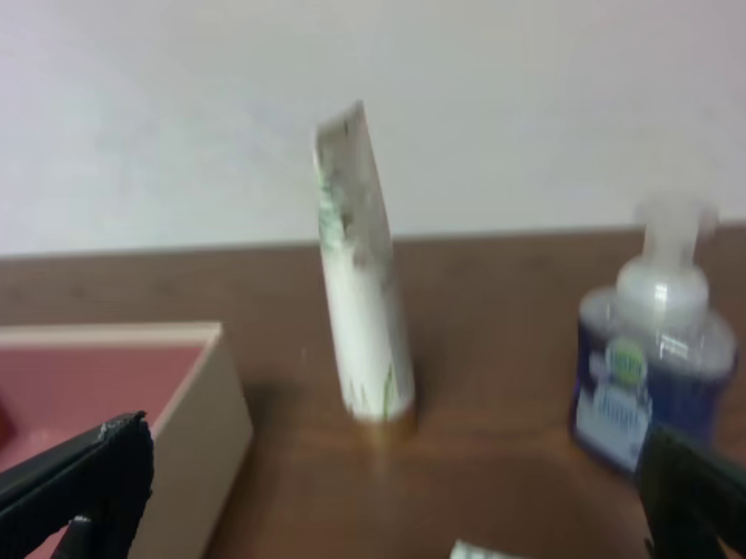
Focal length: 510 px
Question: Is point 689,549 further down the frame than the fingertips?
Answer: yes

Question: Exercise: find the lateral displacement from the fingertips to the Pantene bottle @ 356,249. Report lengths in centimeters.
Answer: 1.8 to the left

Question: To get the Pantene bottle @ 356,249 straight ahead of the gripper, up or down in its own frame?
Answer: down

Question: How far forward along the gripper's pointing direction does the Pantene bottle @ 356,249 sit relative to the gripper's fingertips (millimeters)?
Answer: 171

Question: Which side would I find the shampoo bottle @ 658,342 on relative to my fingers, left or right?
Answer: right

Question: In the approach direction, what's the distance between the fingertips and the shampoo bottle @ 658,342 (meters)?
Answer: 0.139

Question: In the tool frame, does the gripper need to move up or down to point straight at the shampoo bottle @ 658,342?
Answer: down

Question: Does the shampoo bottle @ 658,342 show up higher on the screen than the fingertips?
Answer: yes

